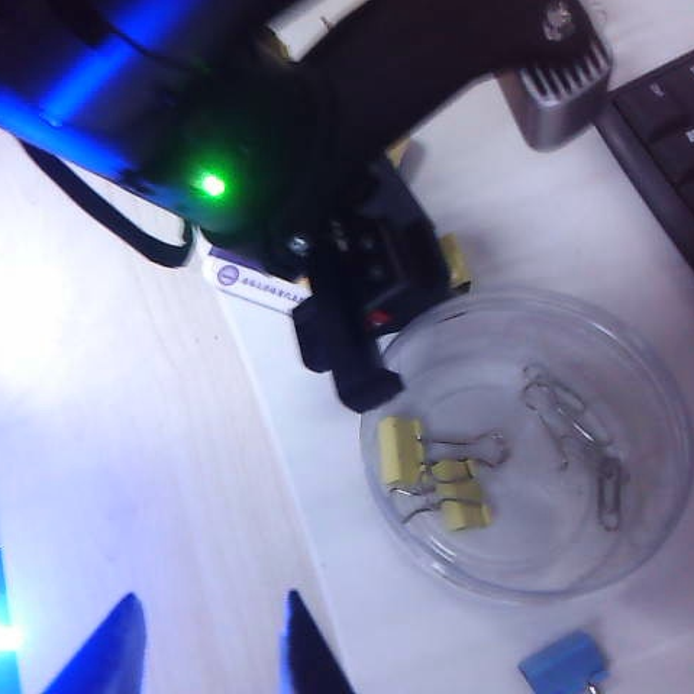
Find the distance between the yellow clip @ (397, 433) and the camera. Use inches. Digits only.
Answer: 10.3
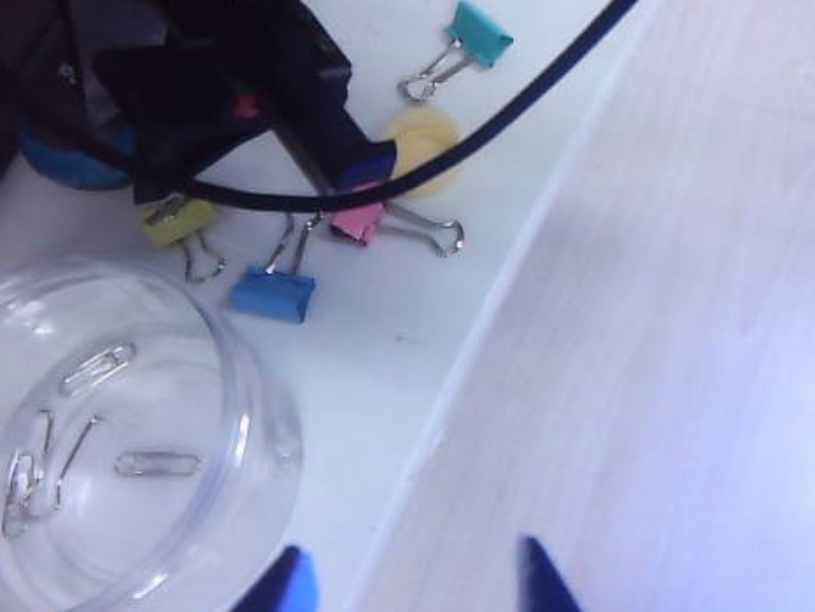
Find the distance between the keyboard @ (0, 11) and the camera. Use inches. Digits only.
Answer: 12.8
